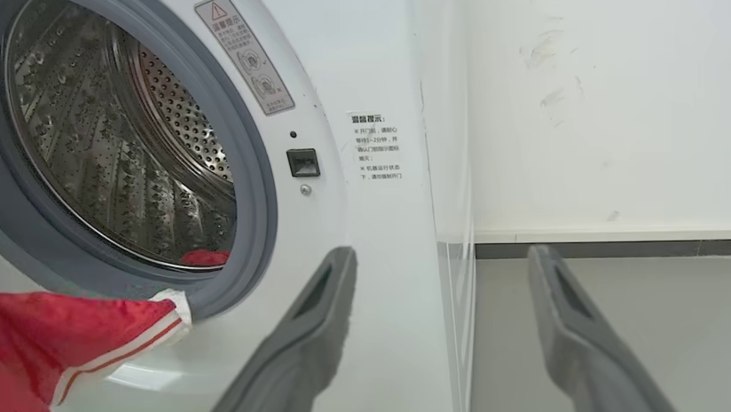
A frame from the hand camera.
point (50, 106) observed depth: 54.8 centimetres
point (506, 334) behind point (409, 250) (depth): 45.0 centimetres
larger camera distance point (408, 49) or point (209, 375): point (209, 375)
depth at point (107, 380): 51.9 centimetres
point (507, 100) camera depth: 84.8 centimetres
